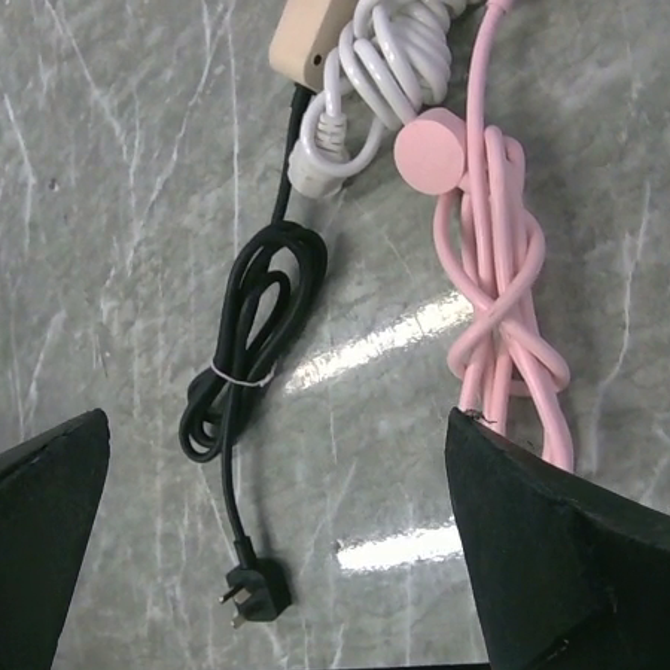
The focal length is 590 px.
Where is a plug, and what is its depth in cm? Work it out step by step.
Pixel: (261, 596)
Edges: (240, 540), (261, 621)
Apparent size = √((261 - 240)² + (621 - 540)²) = 84 px
True size ≈ 5.2 cm
Depth = focal length × true size / apparent size = 590 × 5.2 / 84 = 36.5 cm
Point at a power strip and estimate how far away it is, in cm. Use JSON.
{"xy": [310, 26], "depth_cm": 28.8}
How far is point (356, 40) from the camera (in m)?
0.27
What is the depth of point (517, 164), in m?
0.25
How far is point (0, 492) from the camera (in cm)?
9.7
